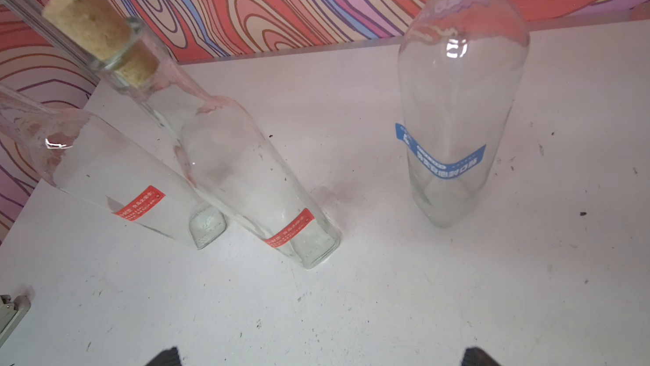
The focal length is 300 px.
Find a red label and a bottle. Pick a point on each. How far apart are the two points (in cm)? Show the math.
Red label: pixel (285, 235), depth ≈ 25.2 cm
Bottle: pixel (467, 37), depth ≈ 14.5 cm
Difference across the image ≈ 14.5 cm
Depth difference = 25.2 - 14.5 = 10.7 cm
Total distance = √(difference across the image² + depth difference²) = √(14.5² + 10.7²) = 18.0 cm
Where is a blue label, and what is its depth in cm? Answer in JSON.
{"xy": [443, 171], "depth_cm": 21.0}
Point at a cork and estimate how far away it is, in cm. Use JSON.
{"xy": [78, 9], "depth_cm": 10.8}
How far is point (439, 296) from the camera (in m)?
0.285
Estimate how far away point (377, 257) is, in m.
0.320
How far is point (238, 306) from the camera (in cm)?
34.7
